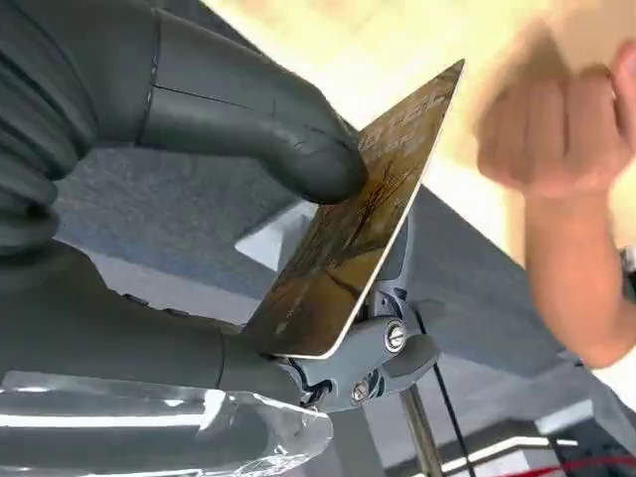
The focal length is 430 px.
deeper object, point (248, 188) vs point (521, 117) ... Point (248, 188)
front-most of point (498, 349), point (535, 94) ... Point (535, 94)
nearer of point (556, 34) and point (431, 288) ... Point (556, 34)
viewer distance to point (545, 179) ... 25.8 cm
